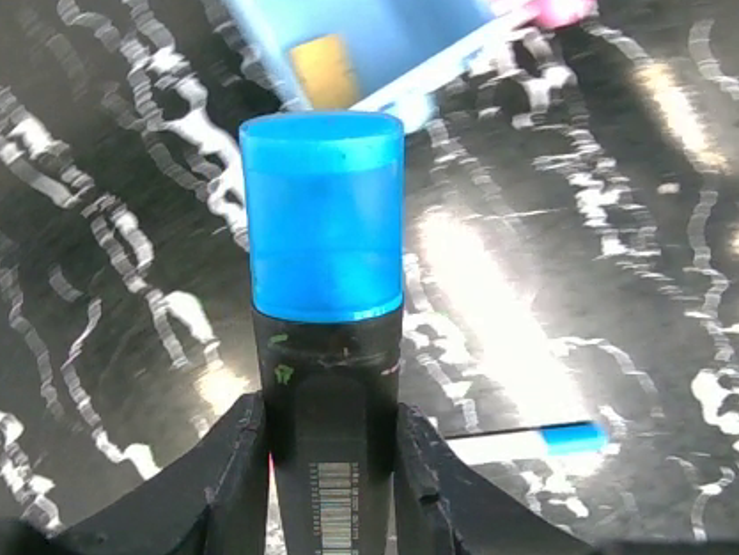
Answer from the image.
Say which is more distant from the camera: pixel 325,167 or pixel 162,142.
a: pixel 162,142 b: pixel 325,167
a
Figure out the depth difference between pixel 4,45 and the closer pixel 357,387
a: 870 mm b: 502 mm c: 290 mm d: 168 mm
d
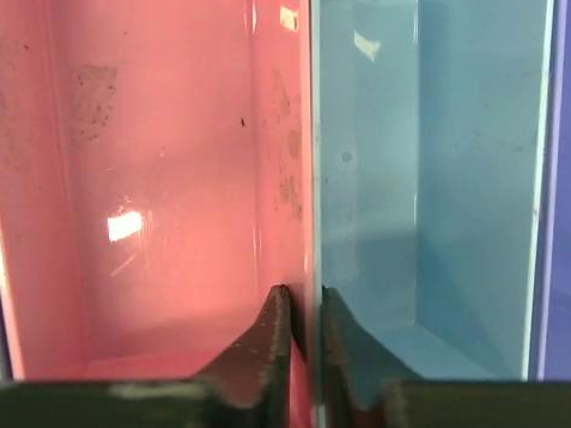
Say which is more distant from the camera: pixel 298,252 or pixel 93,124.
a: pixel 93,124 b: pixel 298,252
a
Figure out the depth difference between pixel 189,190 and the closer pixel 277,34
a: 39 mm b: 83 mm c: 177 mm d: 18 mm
a
